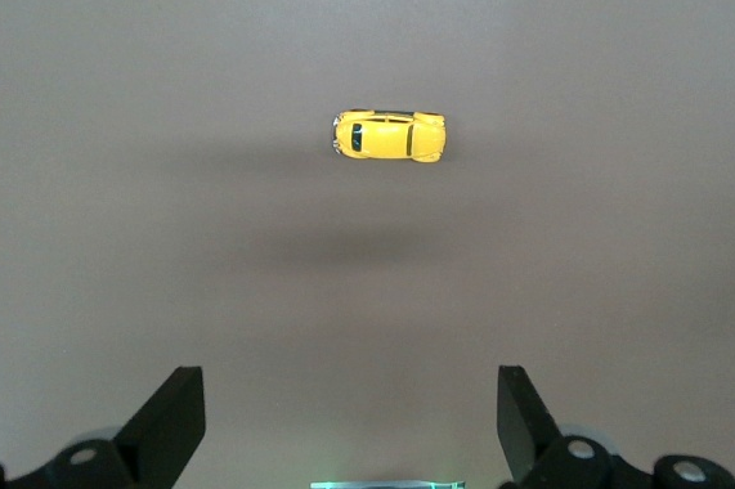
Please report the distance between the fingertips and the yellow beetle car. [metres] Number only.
0.320
